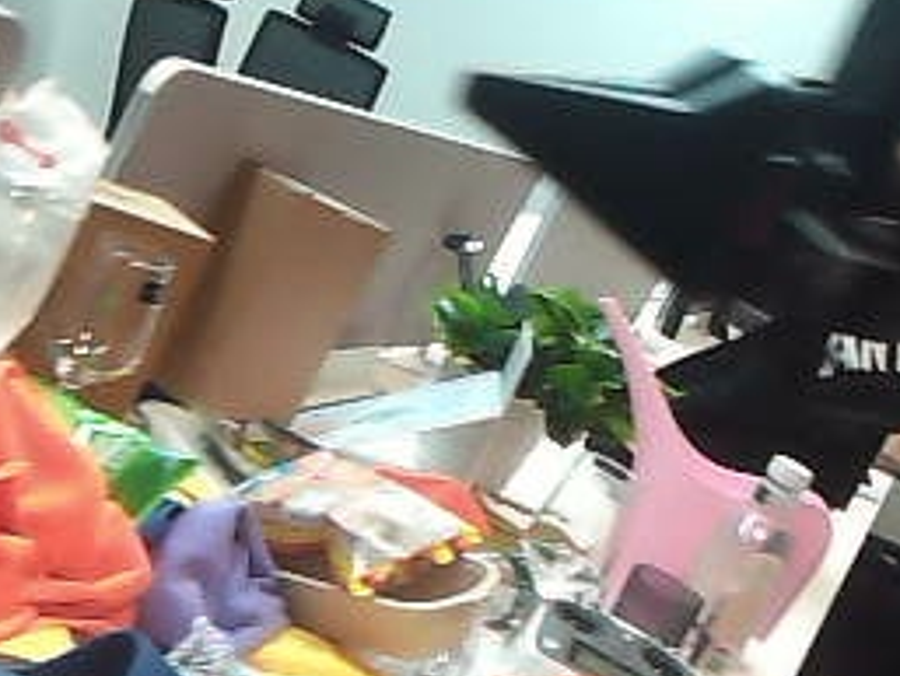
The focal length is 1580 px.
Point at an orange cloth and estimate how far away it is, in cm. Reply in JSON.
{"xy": [47, 551], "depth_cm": 103.3}
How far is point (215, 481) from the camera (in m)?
1.289
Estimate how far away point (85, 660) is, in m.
0.941
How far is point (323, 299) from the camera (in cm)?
157.7
